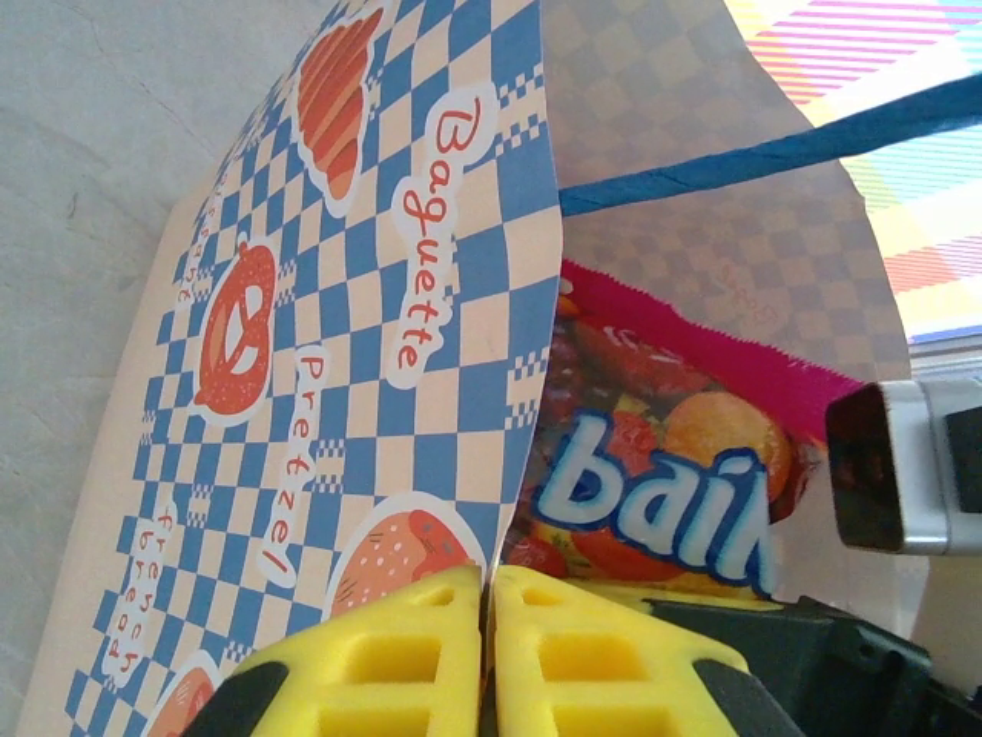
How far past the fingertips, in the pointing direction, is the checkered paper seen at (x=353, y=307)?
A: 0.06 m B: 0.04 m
A: 0.06 m
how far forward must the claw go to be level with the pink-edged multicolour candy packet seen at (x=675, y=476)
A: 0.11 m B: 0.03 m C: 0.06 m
C: 0.06 m
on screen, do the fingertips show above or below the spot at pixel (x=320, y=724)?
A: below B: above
B: above
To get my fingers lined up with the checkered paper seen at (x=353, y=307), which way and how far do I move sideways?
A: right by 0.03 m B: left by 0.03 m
B: left by 0.03 m
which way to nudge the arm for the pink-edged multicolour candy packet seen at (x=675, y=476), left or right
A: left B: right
B: right
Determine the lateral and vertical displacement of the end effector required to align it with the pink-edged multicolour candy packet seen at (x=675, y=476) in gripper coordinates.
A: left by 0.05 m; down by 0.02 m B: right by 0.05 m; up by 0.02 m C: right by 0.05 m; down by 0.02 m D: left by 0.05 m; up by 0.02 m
C: right by 0.05 m; down by 0.02 m
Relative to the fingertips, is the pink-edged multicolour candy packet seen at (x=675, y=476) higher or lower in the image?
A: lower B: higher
B: higher
